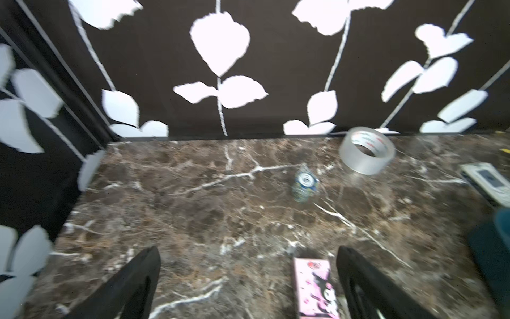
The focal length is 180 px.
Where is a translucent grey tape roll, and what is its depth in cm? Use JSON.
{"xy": [367, 164], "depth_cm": 38.1}
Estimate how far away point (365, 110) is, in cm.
45.5
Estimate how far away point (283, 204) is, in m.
0.35
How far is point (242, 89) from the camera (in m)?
0.39
